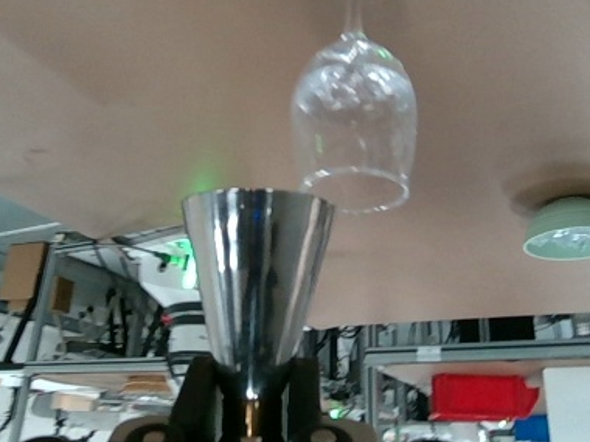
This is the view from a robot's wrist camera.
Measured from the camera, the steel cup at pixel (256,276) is 151 mm away.
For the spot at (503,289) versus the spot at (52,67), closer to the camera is the spot at (52,67).
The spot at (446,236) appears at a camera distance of 980 mm.
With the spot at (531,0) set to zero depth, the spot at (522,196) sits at 354 mm.
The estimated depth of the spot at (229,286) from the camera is 152 mm.
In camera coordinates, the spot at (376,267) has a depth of 1150 mm.
